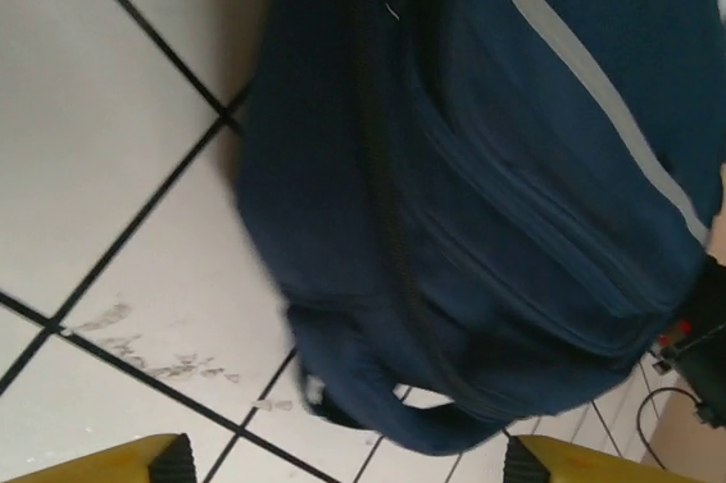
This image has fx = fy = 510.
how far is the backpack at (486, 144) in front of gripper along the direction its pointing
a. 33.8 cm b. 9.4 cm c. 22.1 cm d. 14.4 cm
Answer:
b.
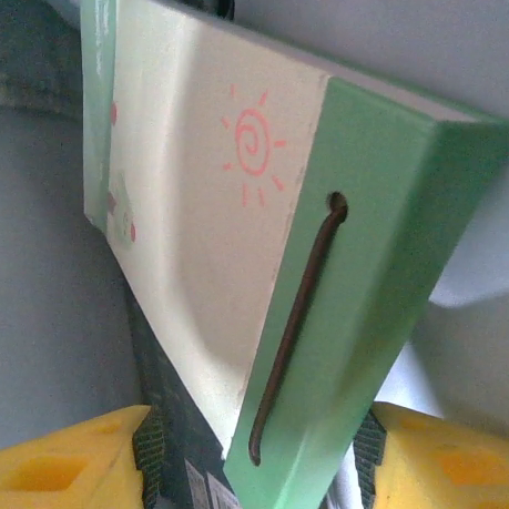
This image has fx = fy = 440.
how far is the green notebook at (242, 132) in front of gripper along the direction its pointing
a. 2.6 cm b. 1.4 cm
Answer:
b.
